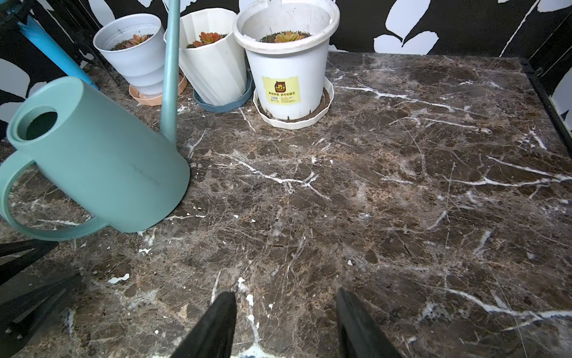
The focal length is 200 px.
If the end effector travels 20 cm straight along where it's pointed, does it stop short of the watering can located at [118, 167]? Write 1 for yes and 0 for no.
0
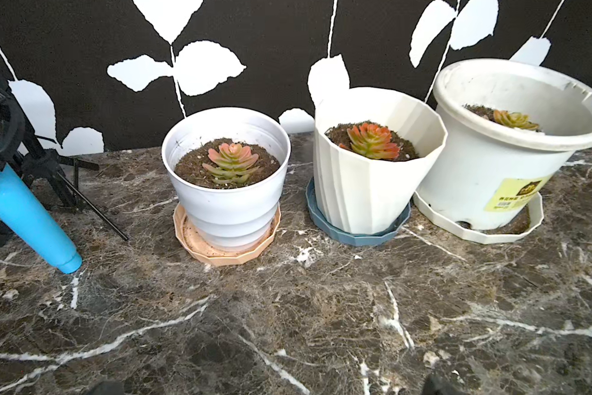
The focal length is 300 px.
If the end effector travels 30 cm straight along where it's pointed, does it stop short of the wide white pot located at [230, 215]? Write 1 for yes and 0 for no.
0
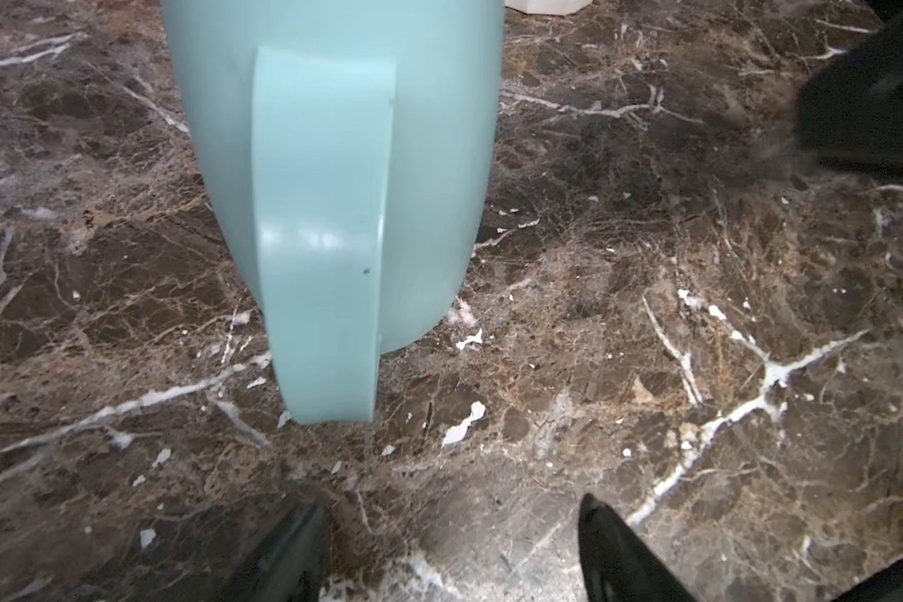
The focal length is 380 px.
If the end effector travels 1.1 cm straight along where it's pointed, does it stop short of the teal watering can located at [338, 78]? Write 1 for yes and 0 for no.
1
